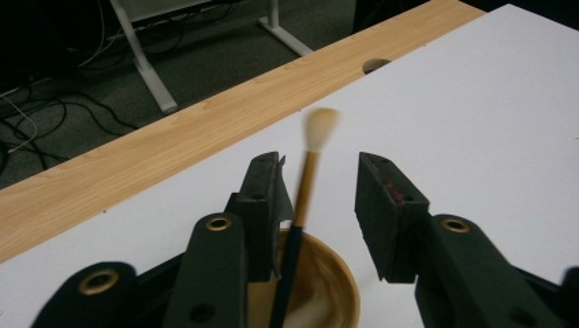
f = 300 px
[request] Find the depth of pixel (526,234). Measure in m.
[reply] 0.227
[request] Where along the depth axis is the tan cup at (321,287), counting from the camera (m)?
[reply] 0.171
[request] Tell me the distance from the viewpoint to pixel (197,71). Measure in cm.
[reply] 151.1
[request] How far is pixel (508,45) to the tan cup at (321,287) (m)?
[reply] 0.400
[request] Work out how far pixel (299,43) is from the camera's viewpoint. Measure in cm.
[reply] 158.8
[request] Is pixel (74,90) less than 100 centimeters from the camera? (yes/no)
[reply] no
